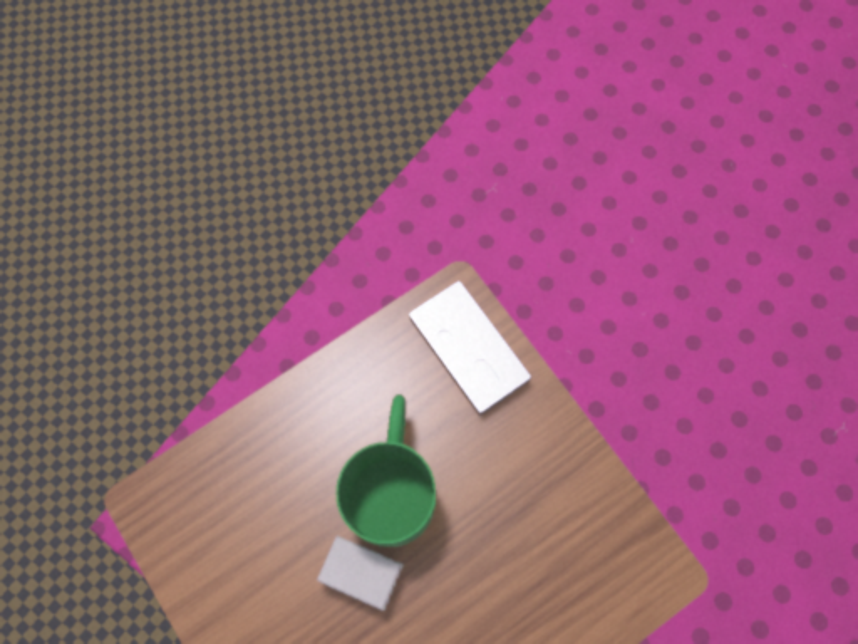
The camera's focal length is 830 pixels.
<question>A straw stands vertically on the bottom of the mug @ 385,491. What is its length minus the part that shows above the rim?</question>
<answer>2.6 inches.</answer>
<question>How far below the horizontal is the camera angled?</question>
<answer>72 degrees.</answer>
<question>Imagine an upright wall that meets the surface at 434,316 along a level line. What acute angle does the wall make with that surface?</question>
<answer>90 degrees.</answer>
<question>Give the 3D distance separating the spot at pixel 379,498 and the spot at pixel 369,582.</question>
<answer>2.6 inches.</answer>
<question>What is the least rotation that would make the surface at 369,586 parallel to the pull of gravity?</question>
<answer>90 degrees.</answer>
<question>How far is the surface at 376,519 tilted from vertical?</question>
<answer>90 degrees.</answer>
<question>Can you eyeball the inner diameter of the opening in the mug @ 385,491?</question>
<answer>2.6 inches.</answer>
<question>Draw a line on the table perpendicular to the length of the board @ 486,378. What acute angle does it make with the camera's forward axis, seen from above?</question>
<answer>55 degrees.</answer>
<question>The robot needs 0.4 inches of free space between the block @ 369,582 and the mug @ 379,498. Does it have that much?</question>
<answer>No.</answer>
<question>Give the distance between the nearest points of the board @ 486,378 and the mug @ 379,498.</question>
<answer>1.9 inches.</answer>
